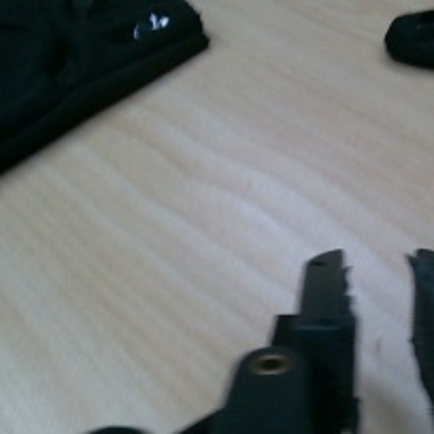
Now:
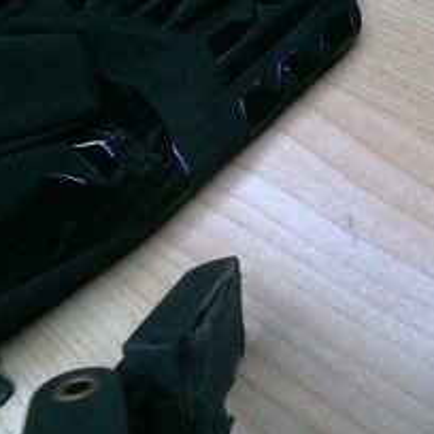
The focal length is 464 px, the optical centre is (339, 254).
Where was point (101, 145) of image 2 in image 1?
moved
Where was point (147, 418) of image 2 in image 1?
on the gripper
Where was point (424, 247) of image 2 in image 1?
out of view
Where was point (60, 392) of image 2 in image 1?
on the gripper
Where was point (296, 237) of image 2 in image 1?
hidden
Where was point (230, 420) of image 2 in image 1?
on the gripper
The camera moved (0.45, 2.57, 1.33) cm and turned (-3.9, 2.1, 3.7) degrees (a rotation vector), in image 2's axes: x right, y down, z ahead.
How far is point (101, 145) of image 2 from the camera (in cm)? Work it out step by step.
Same point in image 1: it moved, so can't triangulate
Estimated depth ≈ 12.0 cm
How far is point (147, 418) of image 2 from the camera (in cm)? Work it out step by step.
Same point in image 1: it moves with the camera, so can't triangulate
Estimated depth ≈ 6.3 cm
